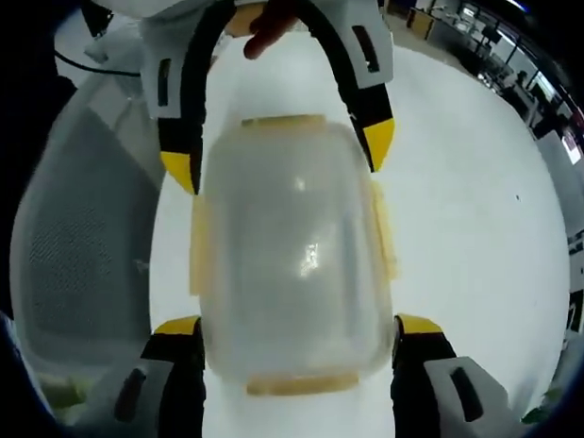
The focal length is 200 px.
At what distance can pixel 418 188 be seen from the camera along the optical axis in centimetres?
19.5

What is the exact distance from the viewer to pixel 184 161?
0.111m

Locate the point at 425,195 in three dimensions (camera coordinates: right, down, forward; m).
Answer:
(0.152, -0.028, 0.192)

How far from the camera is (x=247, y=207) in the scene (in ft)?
0.472

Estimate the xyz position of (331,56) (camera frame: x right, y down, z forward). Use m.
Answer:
(0.018, -0.077, 0.070)

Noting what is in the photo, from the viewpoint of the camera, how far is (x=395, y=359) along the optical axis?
70 mm

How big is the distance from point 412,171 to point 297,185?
153mm

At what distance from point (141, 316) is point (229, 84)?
361 mm

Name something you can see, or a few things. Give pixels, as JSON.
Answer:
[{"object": "chair", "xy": [76, 237]}]

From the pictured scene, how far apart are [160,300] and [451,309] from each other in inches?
12.32

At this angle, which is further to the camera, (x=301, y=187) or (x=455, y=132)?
(x=455, y=132)

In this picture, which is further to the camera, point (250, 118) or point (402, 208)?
point (250, 118)

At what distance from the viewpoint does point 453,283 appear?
0.158 m

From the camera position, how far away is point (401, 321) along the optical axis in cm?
8.6

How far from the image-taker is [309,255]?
0.132 meters

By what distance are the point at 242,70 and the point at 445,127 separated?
14.36 inches

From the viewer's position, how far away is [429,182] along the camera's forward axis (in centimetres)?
19.8

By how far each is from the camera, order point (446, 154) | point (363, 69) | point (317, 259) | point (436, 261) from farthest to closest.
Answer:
point (446, 154)
point (436, 261)
point (317, 259)
point (363, 69)
